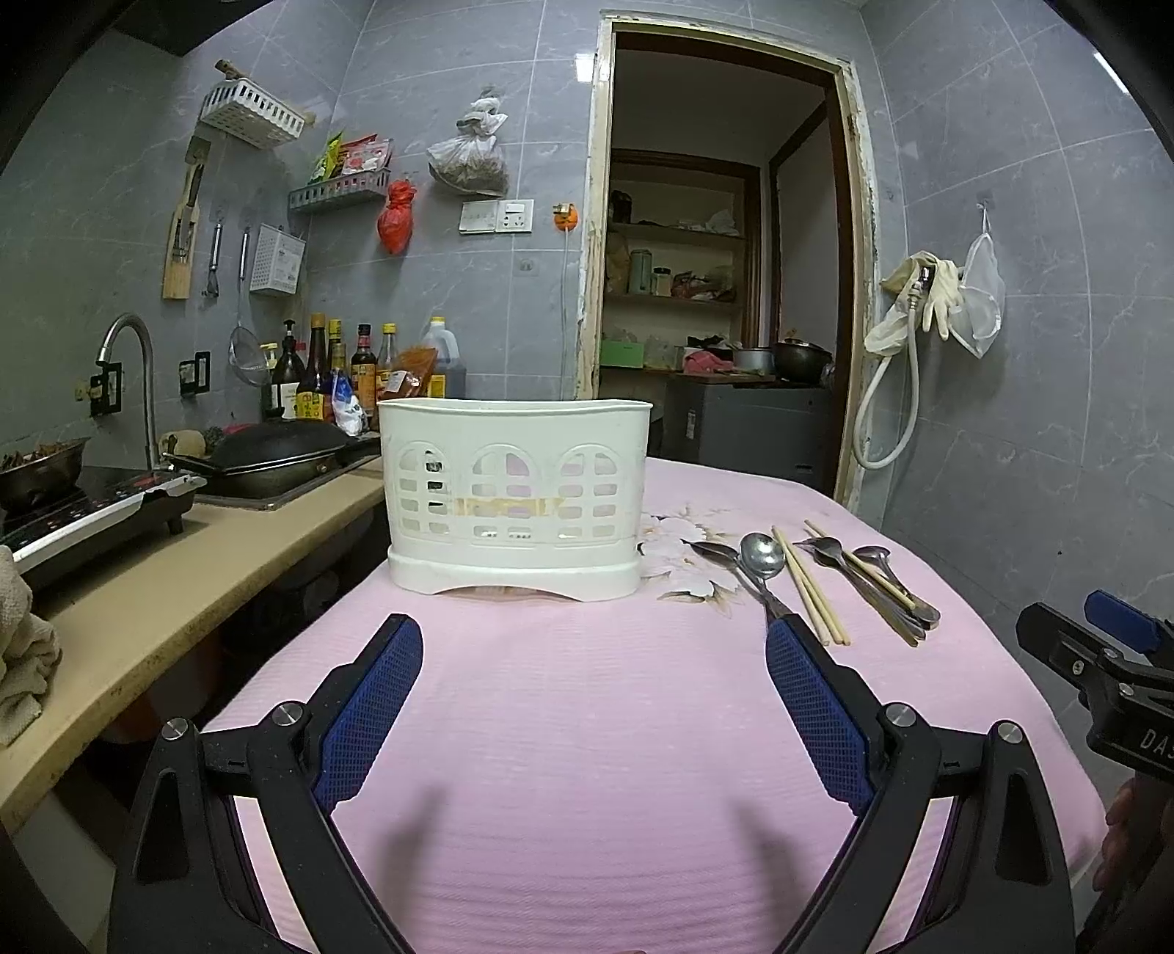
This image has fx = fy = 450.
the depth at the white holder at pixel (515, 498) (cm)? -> About 27.7 cm.
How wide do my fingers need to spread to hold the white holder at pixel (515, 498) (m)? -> About 0.118 m.
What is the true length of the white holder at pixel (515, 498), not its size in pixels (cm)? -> About 17.7 cm.
